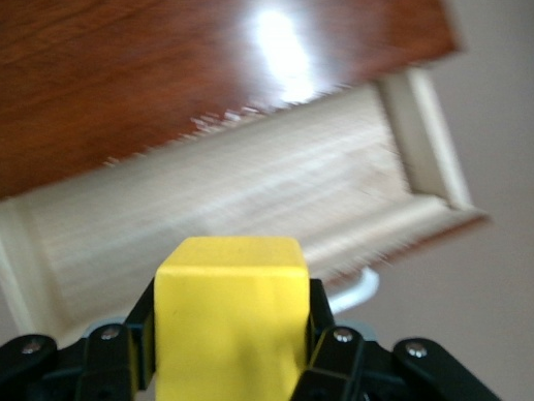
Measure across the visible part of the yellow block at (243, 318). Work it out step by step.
Actual size: about 4.9 cm
Opposite edges: (155, 318), (307, 318)
Size in pixels = 307 - 155 = 152 px
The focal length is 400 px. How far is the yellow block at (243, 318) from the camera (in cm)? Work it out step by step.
Distance = focal length * actual size / size in pixels = 400 * 4.9 / 152 = 12.9 cm
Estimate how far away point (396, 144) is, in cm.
35.0
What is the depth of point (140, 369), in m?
0.123
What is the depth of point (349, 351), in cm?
10.6
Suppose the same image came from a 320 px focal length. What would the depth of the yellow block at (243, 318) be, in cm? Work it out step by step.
Distance = focal length * actual size / size in pixels = 320 * 4.9 / 152 = 10.3 cm
